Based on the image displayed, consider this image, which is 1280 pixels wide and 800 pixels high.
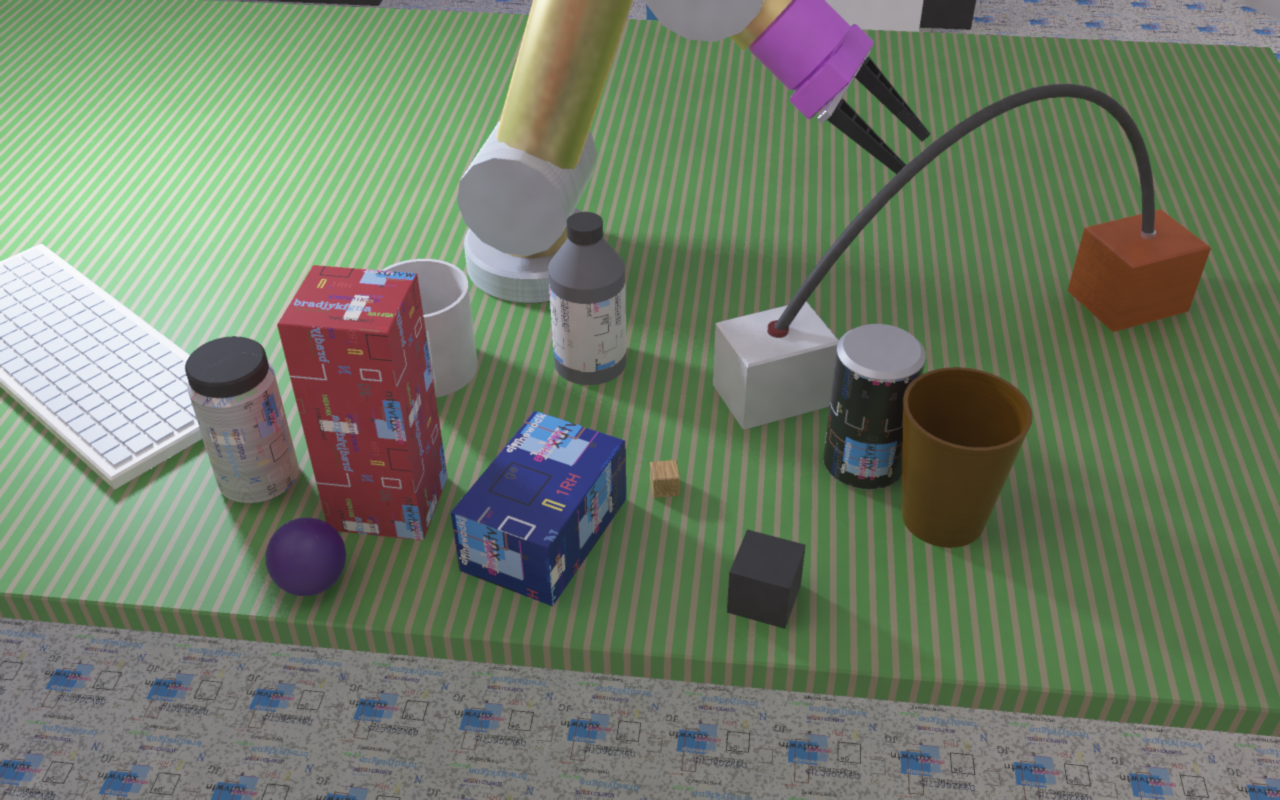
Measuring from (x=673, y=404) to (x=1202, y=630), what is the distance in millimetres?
445

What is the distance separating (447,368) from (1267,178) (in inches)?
36.07

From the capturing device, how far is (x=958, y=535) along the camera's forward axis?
92.8cm

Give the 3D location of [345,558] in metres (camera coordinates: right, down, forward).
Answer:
(-0.214, 0.115, 0.900)

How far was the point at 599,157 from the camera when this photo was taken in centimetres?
138.4

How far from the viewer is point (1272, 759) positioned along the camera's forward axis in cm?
185.8

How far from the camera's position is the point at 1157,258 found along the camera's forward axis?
1.10 metres

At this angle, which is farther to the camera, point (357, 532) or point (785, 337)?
point (785, 337)

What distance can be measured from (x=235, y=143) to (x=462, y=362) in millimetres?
529

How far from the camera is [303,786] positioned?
1833 millimetres

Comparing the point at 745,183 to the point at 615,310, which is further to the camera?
the point at 745,183

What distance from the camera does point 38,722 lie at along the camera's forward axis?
75.60 inches

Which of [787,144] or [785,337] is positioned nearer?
[785,337]

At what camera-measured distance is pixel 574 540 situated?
35.39 inches

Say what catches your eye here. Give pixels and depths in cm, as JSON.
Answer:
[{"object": "can", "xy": [870, 405], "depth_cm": 92.4}]

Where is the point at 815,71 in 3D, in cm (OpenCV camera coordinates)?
(14.3, -26.8, 100.8)

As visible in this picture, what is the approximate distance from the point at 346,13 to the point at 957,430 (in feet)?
3.66

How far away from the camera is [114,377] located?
3.514 feet
